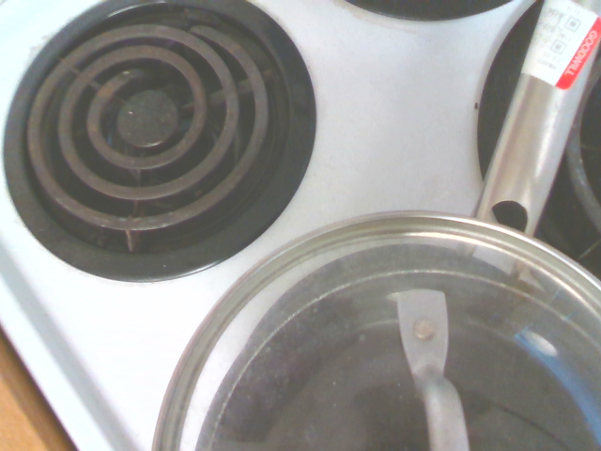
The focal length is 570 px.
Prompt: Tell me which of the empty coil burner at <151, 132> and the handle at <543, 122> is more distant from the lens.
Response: Looks like the empty coil burner.

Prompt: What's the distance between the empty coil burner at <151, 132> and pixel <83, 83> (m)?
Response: Close to 0.054 m.

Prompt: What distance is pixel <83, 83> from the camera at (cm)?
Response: Its depth is about 34.1 cm.

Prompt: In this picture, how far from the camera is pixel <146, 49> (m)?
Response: It's 0.344 m away.

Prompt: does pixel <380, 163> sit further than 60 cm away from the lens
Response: no

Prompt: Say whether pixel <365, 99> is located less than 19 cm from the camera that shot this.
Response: no

